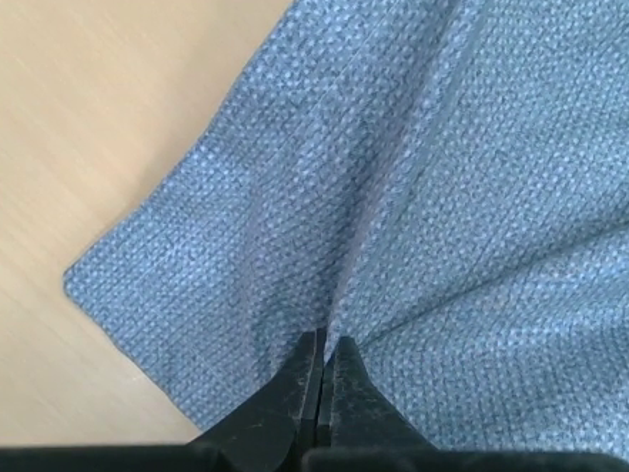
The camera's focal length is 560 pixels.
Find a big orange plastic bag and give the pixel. I can't find the big orange plastic bag in this picture.
Let me know the depth of the blue weave at (574, 191). Use inches. Reply in plain English. About 6.4 in.
